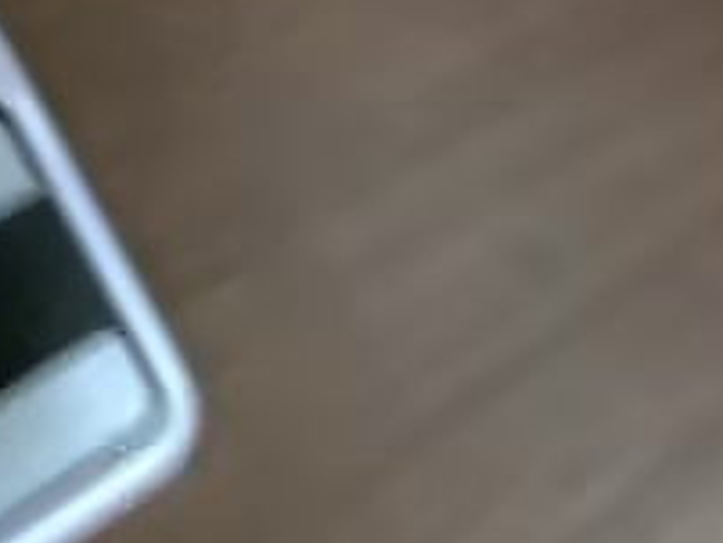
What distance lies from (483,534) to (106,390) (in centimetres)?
8.1

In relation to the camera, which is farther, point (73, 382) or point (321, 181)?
point (321, 181)

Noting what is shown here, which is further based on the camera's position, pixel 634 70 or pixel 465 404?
pixel 634 70

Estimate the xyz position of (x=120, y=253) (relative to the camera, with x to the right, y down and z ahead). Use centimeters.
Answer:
(-3.6, -0.3, 17.4)

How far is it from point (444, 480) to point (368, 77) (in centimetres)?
7.5

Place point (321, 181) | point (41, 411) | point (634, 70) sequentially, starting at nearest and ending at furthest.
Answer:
point (41, 411) < point (321, 181) < point (634, 70)

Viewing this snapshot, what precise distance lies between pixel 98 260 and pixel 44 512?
3.8 cm

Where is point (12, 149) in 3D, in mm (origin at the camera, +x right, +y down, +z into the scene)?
(-50, -18, 165)

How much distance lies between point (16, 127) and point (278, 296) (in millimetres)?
58

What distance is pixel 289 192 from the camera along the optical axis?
0.21 metres

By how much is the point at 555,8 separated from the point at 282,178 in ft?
0.24

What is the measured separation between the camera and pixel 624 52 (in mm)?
254

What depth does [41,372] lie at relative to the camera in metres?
0.16

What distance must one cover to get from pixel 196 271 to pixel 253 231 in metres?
0.01

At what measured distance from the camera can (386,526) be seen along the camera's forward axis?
0.21 meters

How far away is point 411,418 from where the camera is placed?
0.21 meters

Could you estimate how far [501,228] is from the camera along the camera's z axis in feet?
0.76

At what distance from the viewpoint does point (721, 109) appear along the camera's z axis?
26.4 centimetres

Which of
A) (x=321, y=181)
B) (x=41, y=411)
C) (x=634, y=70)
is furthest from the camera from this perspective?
(x=634, y=70)

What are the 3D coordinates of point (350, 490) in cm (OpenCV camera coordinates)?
(-0.2, 3.8, 20.4)

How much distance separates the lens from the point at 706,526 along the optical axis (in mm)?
241

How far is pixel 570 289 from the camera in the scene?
23.6cm

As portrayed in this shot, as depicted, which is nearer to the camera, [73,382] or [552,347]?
[73,382]
